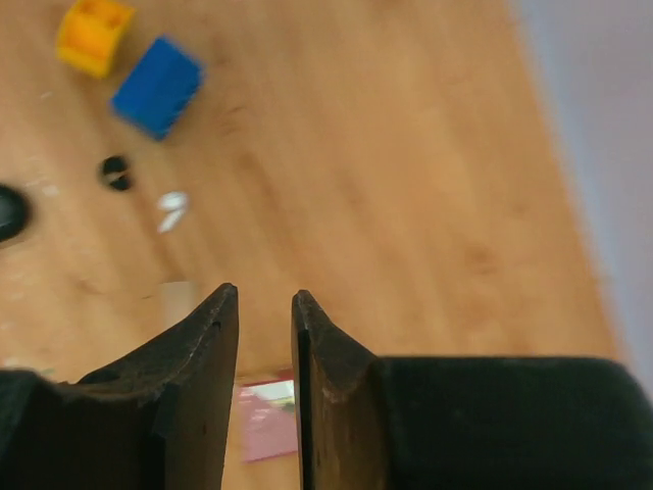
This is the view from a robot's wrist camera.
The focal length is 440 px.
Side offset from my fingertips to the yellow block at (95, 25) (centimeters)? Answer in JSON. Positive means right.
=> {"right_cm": -12}
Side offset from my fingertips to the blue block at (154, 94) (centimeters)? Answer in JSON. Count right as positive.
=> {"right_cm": -9}
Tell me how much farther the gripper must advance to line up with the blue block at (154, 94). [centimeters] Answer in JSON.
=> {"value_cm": 20}
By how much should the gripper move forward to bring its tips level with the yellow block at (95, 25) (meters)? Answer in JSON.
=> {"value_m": 0.21}
